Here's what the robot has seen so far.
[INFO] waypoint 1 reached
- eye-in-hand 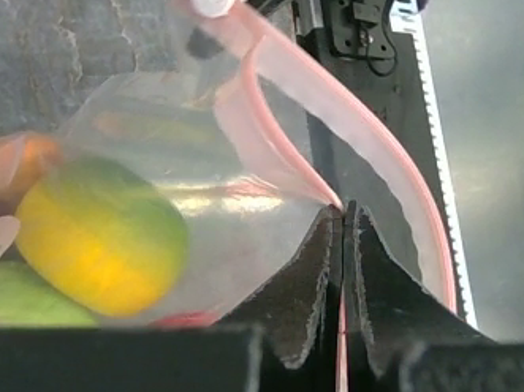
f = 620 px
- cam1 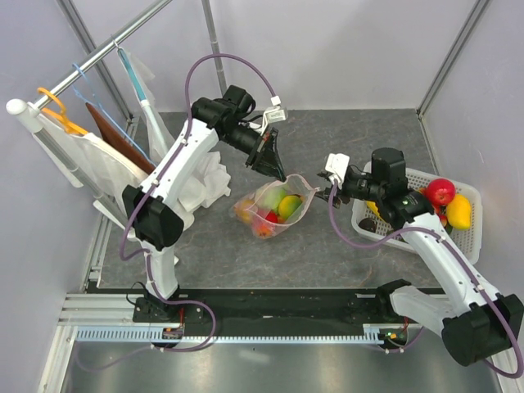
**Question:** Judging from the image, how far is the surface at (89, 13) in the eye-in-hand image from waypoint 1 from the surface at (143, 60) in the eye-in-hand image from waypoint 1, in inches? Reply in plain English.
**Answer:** Looks like 2 in.

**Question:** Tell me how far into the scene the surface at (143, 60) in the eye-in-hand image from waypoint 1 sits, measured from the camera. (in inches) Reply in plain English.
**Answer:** It's roughly 18 in from the lens.

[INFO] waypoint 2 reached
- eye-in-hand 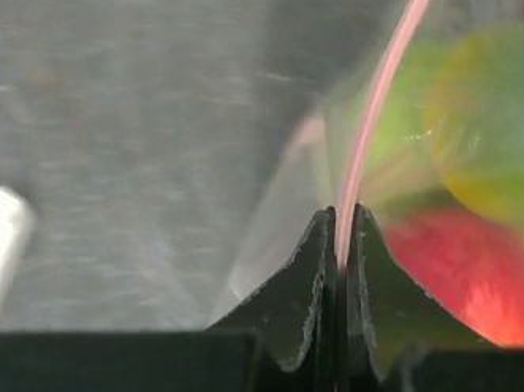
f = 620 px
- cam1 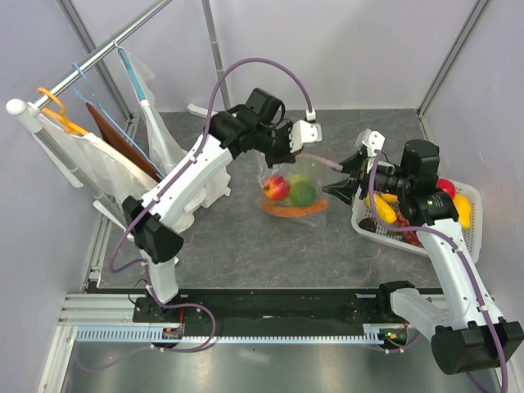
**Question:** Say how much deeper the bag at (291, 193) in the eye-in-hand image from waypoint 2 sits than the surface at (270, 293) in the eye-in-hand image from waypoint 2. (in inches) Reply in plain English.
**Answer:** The bag at (291, 193) in the eye-in-hand image from waypoint 2 is 13 in farther back.

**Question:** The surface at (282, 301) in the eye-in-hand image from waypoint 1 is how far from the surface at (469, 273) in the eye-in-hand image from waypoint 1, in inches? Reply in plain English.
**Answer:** roughly 20 in

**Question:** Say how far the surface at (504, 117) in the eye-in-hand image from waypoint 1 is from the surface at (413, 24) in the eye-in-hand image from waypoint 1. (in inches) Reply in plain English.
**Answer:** Estimated: 6 in.

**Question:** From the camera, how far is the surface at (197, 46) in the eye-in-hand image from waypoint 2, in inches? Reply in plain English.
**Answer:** About 17 in from the camera.

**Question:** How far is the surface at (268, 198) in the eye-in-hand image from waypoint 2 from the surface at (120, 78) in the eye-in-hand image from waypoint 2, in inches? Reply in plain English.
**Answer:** About 6 in, straight-line.

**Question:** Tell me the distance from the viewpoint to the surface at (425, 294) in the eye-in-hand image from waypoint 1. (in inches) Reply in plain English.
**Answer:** It's about 4 in away.

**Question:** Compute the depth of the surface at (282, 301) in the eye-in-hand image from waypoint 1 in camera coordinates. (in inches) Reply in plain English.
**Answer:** Close to 4 in.

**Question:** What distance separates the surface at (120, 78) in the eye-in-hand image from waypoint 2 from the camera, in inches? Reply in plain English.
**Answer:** Looks like 18 in.

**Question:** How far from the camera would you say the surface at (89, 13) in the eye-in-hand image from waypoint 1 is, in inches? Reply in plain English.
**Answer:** Maybe 17 in.

